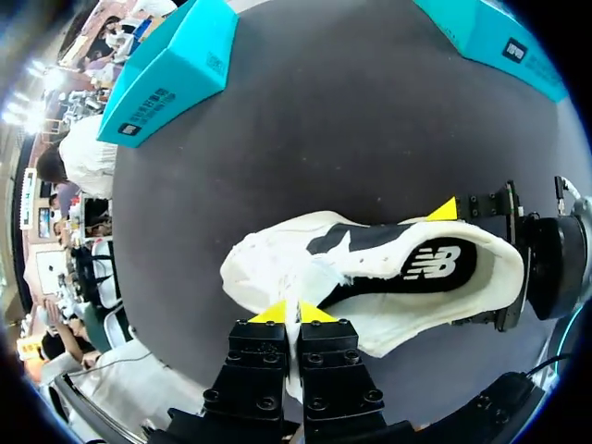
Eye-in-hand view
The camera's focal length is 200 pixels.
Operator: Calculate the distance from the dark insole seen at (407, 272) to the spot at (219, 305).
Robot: 10.7 inches
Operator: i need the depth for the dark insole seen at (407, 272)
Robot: 6.1 inches
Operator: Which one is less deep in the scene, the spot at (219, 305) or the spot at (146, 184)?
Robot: the spot at (219, 305)
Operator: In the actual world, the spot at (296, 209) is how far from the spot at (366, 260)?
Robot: 5.3 inches
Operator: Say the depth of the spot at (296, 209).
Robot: 9.1 inches
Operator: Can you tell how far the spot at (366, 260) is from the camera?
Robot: 4.2 inches
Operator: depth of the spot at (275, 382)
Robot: 2.1 inches
